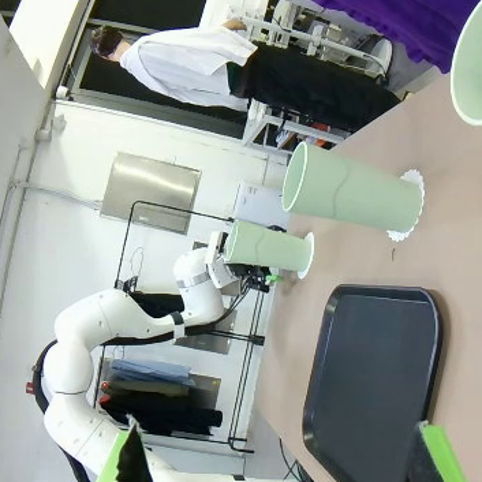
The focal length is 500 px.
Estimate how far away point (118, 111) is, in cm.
417.0
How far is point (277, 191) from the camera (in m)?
4.34
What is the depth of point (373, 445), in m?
0.58
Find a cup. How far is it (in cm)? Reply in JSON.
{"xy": [328, 185], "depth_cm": 56.6}
